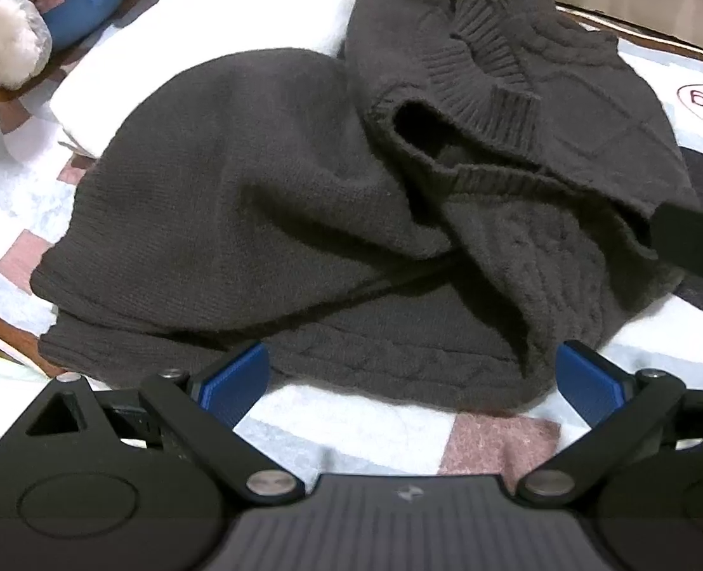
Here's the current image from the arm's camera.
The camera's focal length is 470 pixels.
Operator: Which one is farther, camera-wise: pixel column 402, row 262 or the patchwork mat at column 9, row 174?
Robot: The patchwork mat at column 9, row 174.
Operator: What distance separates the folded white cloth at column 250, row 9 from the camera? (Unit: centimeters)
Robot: About 37.6 centimeters.
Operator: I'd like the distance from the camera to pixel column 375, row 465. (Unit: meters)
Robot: About 0.275 meters.
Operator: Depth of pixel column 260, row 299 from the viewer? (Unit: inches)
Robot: About 11.1 inches.
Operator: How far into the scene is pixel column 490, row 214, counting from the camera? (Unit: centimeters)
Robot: About 26.0 centimeters.
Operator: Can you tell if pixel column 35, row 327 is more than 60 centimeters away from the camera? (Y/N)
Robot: N.
